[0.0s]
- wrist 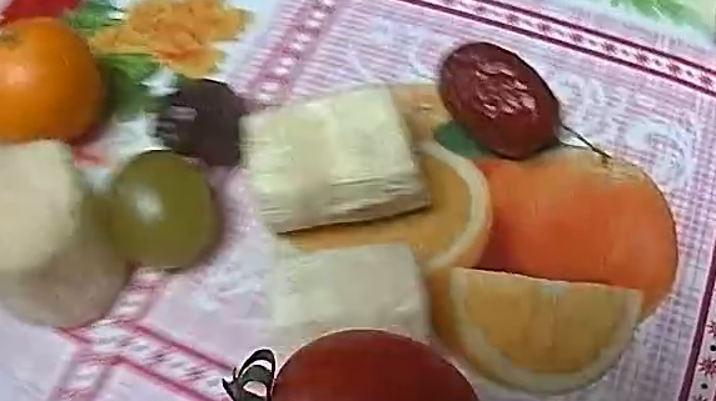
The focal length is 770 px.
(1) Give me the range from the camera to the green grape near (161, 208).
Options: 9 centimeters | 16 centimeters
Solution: 16 centimeters
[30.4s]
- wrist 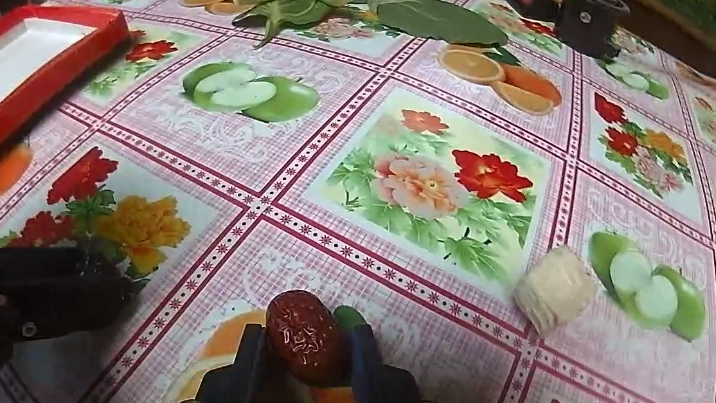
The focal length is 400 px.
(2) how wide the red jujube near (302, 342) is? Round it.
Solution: 2 centimeters
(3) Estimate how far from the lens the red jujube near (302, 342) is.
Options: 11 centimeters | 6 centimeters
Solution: 11 centimeters
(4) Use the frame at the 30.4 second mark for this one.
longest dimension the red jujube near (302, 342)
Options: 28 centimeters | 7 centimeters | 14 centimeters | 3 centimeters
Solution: 3 centimeters
